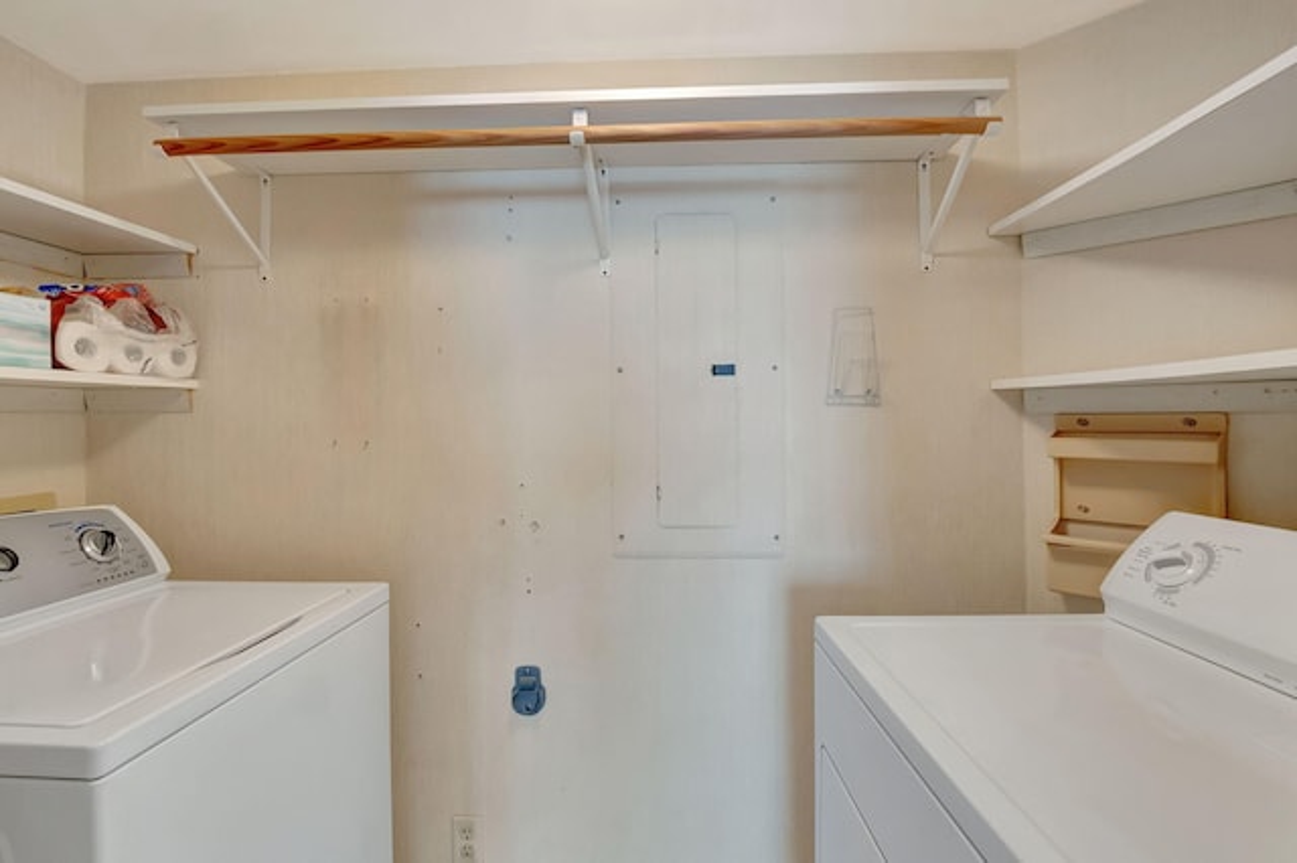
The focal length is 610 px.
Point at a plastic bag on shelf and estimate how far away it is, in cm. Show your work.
Pixel: (124, 335)
Edge pixels: (57, 323), (197, 349)
Apparent size = sqrt((197 - 57)^2 + (349 - 323)^2) = 142 px
True size ≈ 26.1 cm
Depth = focal length * true size / apparent size = 610 * 26.1 / 142 = 112.1 cm
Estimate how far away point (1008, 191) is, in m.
1.228
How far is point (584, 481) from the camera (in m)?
1.257
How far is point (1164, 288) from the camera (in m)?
1.100
